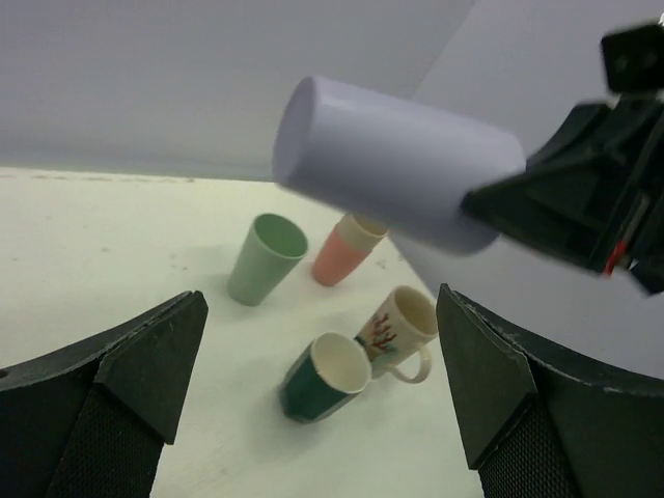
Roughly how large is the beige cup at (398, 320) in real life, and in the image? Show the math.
Actual size ~ 13.2 cm
Opposite edges: (391, 373), (403, 286)
Size in pixels = sqrt((403 - 391)**2 + (373 - 286)**2) = 88 px
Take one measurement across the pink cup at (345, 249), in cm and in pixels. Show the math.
Actual size ~ 6.9 cm
Opposite edges: (329, 236), (360, 262)
Size in pixels = sqrt((360 - 329)**2 + (262 - 236)**2) = 40 px
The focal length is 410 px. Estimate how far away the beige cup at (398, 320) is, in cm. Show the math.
Distance = focal length * actual size / size in pixels = 410 * 13.2 / 88 = 61.5 cm
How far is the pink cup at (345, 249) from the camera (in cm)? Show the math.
Distance = focal length * actual size / size in pixels = 410 * 6.9 / 40 = 70.7 cm
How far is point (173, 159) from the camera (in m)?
0.746
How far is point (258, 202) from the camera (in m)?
0.803
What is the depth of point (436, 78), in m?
0.933
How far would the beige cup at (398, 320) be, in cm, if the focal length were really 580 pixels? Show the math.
Distance = focal length * actual size / size in pixels = 580 * 13.2 / 88 = 87.0 cm
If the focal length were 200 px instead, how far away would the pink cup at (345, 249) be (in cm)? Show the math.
Distance = focal length * actual size / size in pixels = 200 * 6.9 / 40 = 34.5 cm
